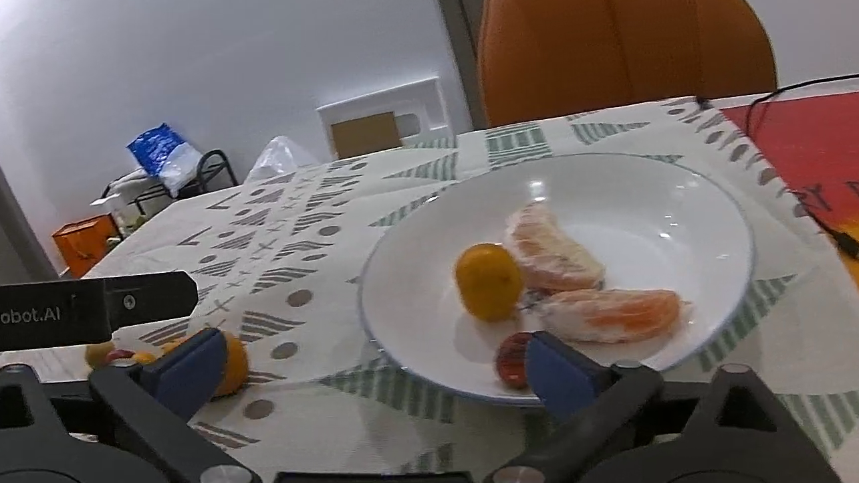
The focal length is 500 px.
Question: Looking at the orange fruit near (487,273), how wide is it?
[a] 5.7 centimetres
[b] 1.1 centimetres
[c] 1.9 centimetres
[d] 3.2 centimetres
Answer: [d] 3.2 centimetres

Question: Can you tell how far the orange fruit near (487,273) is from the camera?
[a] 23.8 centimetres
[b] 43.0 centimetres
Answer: [a] 23.8 centimetres

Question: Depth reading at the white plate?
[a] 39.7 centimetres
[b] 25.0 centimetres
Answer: [b] 25.0 centimetres

